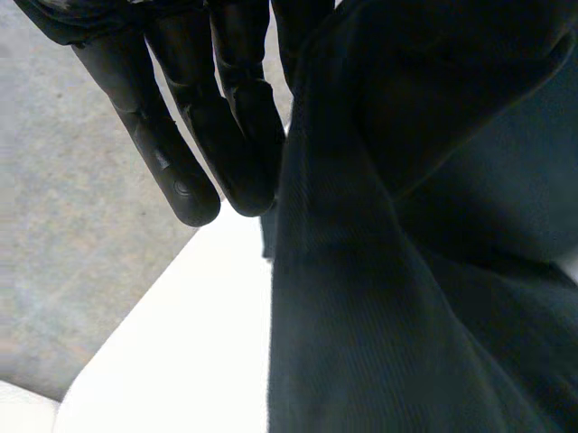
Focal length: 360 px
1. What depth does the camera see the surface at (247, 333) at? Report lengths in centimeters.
Depth: 43.4 centimeters.
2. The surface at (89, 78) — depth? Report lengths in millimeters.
The surface at (89, 78) sits about 571 millimeters away.
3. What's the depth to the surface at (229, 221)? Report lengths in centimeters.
The camera is 63.9 centimeters from the surface at (229, 221).
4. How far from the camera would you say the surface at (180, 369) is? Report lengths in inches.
18.3 inches, roughly.
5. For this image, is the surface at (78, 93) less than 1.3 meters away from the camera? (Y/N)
Y
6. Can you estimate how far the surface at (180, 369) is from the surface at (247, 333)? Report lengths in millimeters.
Close to 114 millimeters.
